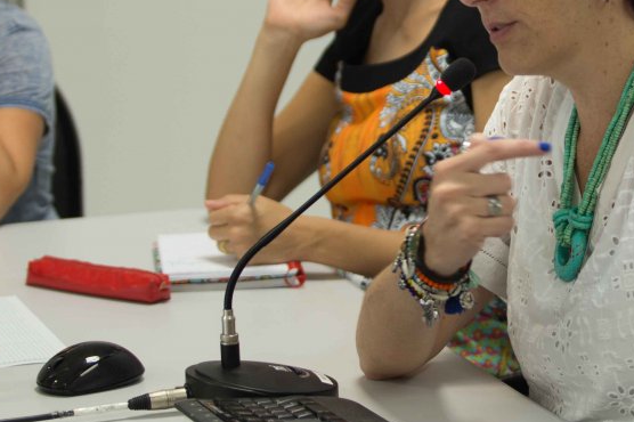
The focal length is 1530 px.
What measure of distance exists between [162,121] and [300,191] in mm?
441

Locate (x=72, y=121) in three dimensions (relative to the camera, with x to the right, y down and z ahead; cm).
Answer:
(-47, -17, 299)

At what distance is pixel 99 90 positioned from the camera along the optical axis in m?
4.31

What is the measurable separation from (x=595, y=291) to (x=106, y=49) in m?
2.86

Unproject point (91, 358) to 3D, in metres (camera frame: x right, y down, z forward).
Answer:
(-0.25, 0.16, 1.73)

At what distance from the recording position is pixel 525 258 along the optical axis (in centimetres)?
172

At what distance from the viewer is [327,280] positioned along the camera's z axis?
216 cm

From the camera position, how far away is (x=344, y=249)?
2.15m

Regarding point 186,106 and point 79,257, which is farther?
point 186,106

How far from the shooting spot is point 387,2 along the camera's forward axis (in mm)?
2539

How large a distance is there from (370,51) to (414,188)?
393 millimetres

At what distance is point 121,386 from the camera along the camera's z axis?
5.70 ft

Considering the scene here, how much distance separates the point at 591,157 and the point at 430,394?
32 centimetres

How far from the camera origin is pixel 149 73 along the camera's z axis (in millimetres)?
4338

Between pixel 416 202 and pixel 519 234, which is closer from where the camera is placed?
pixel 519 234

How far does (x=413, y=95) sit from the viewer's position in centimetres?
233

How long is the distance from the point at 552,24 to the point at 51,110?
1370mm

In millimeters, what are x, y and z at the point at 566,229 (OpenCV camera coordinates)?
(272, 21, 1657)

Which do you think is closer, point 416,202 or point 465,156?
point 465,156

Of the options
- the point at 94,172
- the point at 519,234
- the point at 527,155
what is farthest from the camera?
the point at 94,172

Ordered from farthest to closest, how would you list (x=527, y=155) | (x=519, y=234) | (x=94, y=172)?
(x=94, y=172) → (x=519, y=234) → (x=527, y=155)

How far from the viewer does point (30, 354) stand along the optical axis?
1.87m

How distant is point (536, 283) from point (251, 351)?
0.36m
